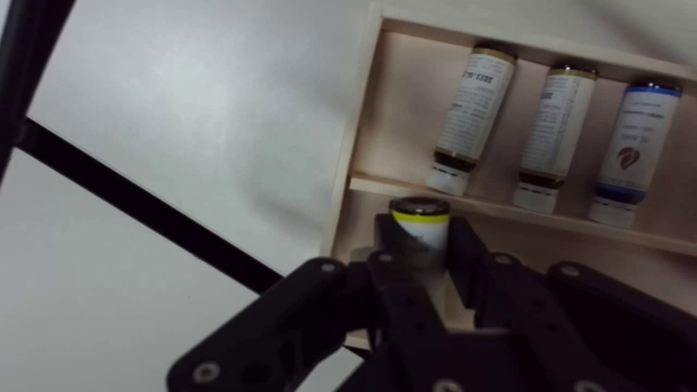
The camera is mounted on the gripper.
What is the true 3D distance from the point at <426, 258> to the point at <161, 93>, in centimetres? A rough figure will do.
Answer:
Around 17 centimetres.
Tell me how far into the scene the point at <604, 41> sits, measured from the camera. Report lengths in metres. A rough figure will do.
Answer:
Around 0.22 metres.
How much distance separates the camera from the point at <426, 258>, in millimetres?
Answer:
Around 155 millimetres.
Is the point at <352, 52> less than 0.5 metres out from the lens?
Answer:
Yes.
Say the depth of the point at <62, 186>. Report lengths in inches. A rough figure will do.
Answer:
Around 9 inches.
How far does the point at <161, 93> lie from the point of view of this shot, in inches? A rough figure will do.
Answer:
Around 9 inches.
